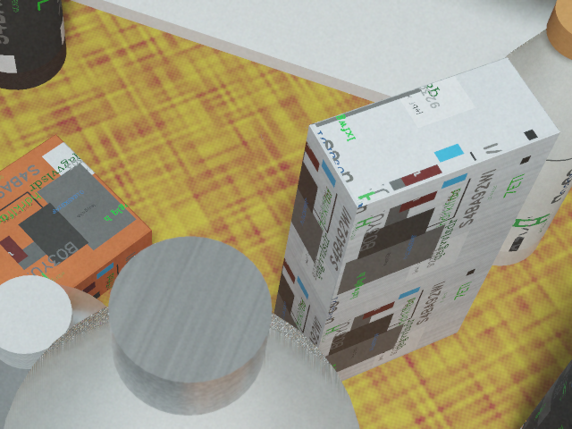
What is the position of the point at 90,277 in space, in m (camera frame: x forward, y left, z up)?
(0.529, 0.091, -0.029)

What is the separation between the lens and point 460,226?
0.446 meters

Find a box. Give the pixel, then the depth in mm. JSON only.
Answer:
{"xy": [64, 222], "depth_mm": 540}

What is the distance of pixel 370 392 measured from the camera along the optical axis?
0.540 meters

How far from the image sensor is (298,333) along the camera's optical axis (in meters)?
0.287

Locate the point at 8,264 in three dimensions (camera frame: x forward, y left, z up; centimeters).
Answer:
(52.5, 12.8, -2.3)

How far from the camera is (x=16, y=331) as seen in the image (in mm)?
387

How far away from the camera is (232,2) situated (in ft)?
2.119

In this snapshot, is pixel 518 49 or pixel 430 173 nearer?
pixel 430 173

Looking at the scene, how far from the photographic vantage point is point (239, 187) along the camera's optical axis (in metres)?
0.593

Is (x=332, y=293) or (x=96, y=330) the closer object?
(x=96, y=330)

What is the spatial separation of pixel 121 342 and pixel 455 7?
0.494m

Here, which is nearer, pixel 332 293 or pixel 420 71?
pixel 332 293

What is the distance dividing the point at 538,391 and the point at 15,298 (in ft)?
0.890

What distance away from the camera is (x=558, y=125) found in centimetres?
48.2

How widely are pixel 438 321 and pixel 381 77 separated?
15.9cm

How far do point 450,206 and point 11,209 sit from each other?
225mm

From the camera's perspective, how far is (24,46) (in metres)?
0.584
